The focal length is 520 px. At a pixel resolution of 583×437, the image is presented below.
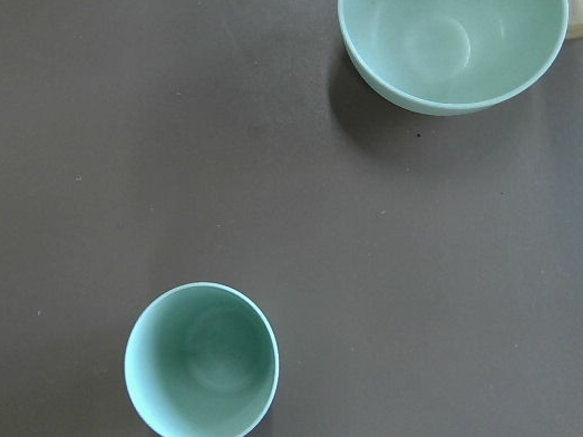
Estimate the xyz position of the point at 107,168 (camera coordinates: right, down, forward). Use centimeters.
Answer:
(-12.8, -3.5, 35.3)

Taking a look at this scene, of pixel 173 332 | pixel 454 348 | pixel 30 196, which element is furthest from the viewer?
pixel 30 196

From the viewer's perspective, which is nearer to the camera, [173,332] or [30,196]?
[173,332]

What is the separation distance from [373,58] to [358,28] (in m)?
0.023

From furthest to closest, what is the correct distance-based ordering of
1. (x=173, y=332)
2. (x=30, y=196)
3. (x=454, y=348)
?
(x=30, y=196), (x=454, y=348), (x=173, y=332)

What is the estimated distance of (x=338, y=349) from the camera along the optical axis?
331 mm

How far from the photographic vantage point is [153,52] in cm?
36.7

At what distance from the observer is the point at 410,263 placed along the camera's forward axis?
338 millimetres

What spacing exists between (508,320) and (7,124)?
0.366 m

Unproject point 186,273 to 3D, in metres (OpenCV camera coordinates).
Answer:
(-0.070, 0.037, 0.341)

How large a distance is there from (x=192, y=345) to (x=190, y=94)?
0.172m

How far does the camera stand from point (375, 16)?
0.346 meters

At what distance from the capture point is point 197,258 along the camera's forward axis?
0.342m

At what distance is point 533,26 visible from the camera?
320 millimetres

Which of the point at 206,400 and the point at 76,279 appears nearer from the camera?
the point at 206,400

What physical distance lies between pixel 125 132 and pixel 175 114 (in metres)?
0.038

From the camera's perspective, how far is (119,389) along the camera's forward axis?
330 millimetres

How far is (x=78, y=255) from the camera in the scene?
0.344m

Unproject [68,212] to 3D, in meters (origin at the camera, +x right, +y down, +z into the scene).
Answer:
(-0.153, -0.004, 0.349)

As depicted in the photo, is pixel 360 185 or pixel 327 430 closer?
pixel 327 430

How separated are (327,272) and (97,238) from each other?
0.157m

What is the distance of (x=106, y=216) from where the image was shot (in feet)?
1.142

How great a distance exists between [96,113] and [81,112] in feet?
0.035
